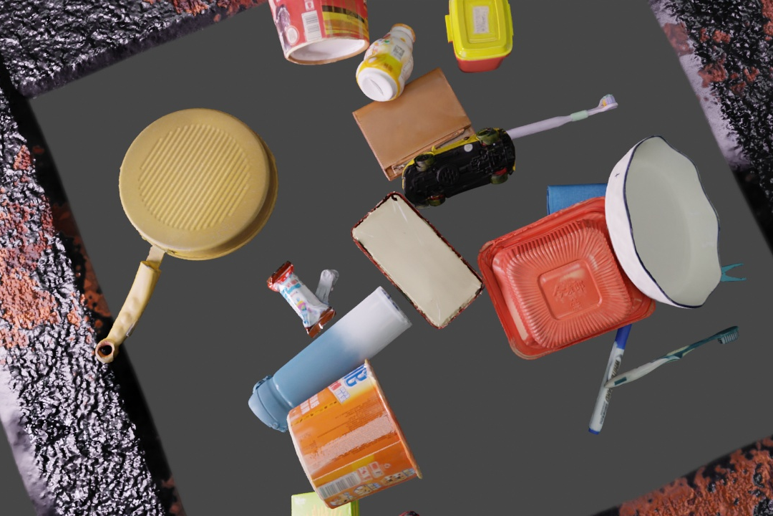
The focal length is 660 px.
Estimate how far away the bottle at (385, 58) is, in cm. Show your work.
Opposite edges: (407, 24), (369, 98)
True span across the line of sight ≈ 10.6 cm
Span in the image = √((407 - 369)² + (98 - 24)²) = 83 px
Distance from the camera = focal length · true span / span in the image = 660 · 10.6 / 83 = 84.3 cm
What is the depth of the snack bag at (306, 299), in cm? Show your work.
Opposite edges: (286, 262), (333, 317)
True span across the line of sight ≈ 9.3 cm
Span in the image = √((333 - 286)² + (317 - 262)²) = 72 px
Distance from the camera = focal length · true span / span in the image = 660 · 9.3 / 72 = 85.3 cm
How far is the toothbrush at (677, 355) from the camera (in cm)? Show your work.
Opposite edges: (603, 385), (738, 331)
True span across the line of sight ≈ 18.1 cm
Span in the image = √((738 - 603)² + (385 - 331)²) = 145 px
Distance from the camera = focal length · true span / span in the image = 660 · 18.1 / 145 = 82.4 cm
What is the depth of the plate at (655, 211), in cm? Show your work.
Opposite edges: (628, 150), (700, 306)
True span across the line of sight ≈ 20.4 cm
Span in the image = √((700 - 628)² + (306 - 150)²) = 172 px
Distance from the camera = focal length · true span / span in the image = 660 · 20.4 / 172 = 78.3 cm
